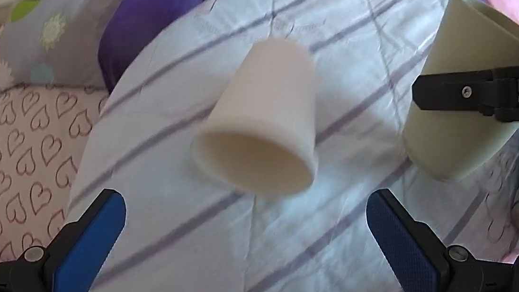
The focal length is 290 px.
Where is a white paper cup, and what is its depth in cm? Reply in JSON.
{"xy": [236, 147], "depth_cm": 17.4}
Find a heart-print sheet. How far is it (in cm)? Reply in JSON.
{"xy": [17, 145], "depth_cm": 72.0}
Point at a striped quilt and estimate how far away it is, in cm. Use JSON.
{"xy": [217, 282], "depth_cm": 15.9}
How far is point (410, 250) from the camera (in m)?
0.073
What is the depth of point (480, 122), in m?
0.113
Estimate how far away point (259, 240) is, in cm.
17.3
